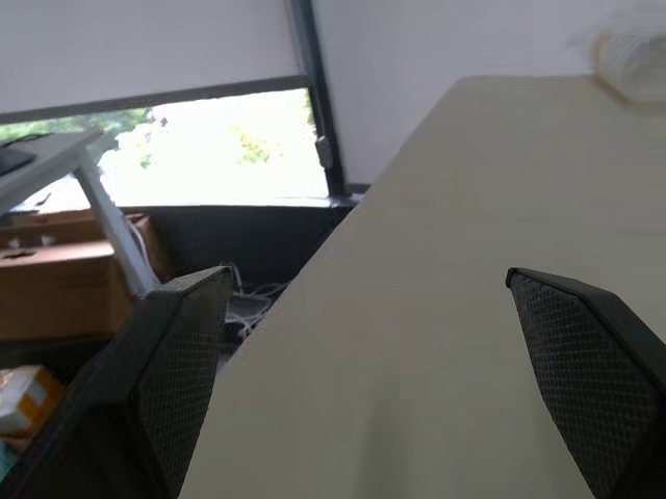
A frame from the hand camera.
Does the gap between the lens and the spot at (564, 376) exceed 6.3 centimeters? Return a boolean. True
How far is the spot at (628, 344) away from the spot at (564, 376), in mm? 18 millimeters.
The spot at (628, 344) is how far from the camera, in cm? 6.4 centimeters.
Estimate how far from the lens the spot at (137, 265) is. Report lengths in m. 1.103 meters.
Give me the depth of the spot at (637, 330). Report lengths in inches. 2.6 inches.
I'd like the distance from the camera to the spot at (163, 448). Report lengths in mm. 63 millimeters.
